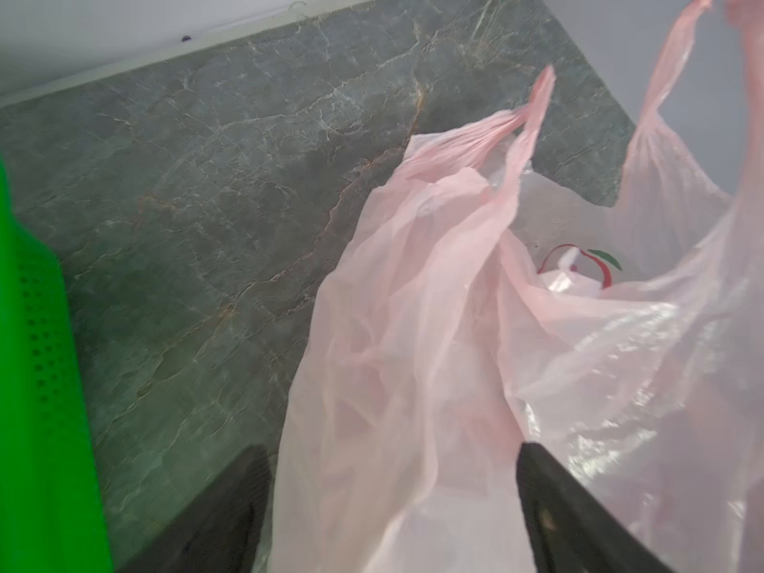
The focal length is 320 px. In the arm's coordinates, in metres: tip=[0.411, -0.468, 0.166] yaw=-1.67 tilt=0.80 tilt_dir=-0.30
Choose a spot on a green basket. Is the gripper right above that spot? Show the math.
Green basket: at (37, 530)
Where the gripper would land: (345, 423)
Gap right in the image ≈ -0.113 m
Gap up in the image ≈ -0.023 m
Image right, in the arm's axes = (cos(yaw), sin(yaw)) = (cos(-1.67), sin(-1.67)) = (-0.099, -0.995)
Image up, in the arm's axes = (-sin(yaw), cos(yaw)) = (0.995, -0.099)
Move = gap right · image right + gap up · image up = -0.113 · (-0.099, -0.995) + (-0.023) · (0.995, -0.099) = (-0.012, 0.115) m
Goal = tip + move = (0.411, -0.468) + (-0.012, 0.115) = (0.399, -0.353) m
Distance to move = √((-0.012)² + 0.115²) = 0.116 m
Lined up (within 0.02 m)? 0.116 ≥ 0.02, so no
